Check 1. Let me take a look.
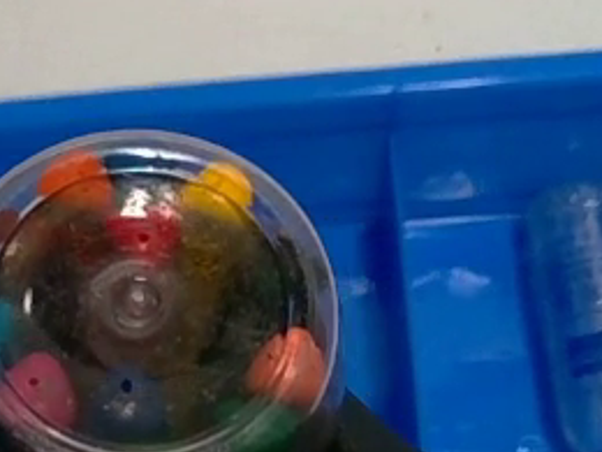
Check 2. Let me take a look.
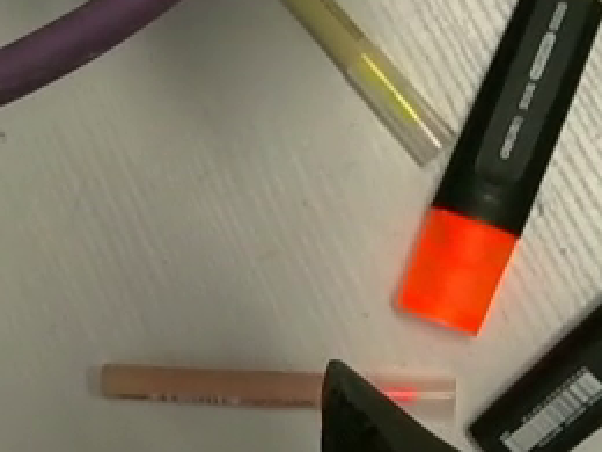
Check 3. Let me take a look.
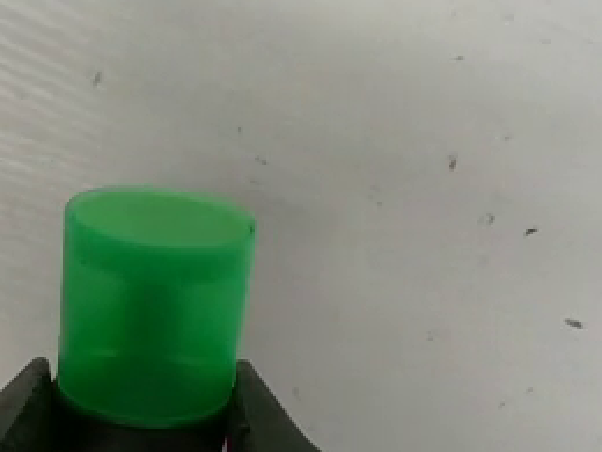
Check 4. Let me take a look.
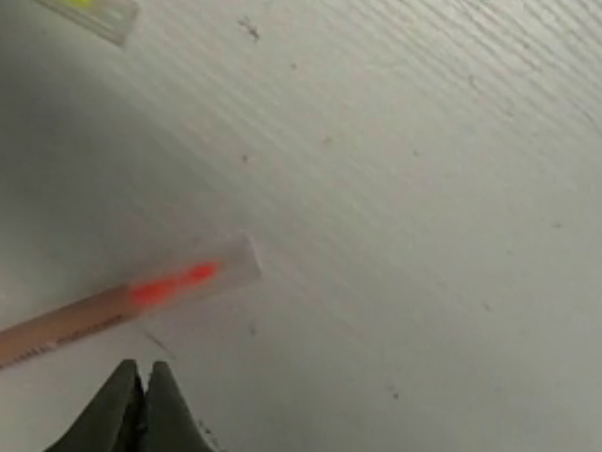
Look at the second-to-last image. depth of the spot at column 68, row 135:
7.9 inches
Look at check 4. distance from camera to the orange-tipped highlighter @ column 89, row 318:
10.8 inches
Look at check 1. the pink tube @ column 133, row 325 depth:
3.5 inches
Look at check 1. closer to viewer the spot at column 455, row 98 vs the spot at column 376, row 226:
the spot at column 455, row 98
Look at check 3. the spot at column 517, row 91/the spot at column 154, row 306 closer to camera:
the spot at column 154, row 306
